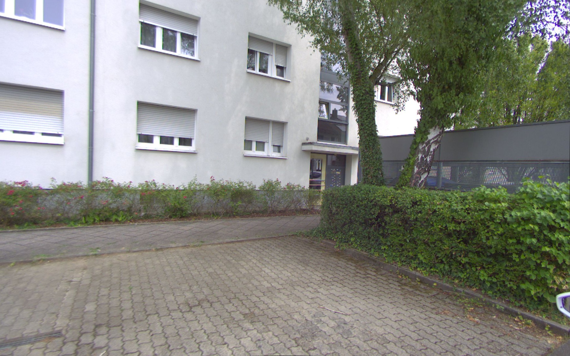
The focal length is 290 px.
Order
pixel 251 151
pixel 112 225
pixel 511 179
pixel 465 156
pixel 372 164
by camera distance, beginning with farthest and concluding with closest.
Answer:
pixel 251 151
pixel 112 225
pixel 372 164
pixel 465 156
pixel 511 179

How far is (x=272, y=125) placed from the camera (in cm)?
1106

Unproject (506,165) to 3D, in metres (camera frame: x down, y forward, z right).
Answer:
(-0.23, 4.80, 3.59)

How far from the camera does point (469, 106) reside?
5019 mm

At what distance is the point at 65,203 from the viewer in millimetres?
6419

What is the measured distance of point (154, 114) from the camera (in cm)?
897

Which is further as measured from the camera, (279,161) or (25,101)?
(279,161)

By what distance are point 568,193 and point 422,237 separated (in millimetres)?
1750

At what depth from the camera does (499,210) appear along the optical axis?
3.56 m

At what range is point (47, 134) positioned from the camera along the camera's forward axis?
794 centimetres

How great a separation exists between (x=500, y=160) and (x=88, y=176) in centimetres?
944

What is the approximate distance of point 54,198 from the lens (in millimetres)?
6679

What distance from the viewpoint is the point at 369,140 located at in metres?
6.06

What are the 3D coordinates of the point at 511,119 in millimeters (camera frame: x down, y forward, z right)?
(-4337, 21627, 16641)

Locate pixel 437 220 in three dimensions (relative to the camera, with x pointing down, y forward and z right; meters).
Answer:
(0.56, 4.20, 2.16)

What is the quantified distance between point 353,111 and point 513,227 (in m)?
3.74

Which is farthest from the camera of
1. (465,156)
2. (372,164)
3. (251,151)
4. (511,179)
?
(251,151)

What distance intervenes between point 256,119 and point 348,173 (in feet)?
15.6

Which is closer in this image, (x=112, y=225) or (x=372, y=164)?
(x=372, y=164)

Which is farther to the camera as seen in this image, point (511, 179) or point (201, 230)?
point (201, 230)

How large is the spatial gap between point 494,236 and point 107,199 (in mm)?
7991

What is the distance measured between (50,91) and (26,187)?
104 inches

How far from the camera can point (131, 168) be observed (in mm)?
8495
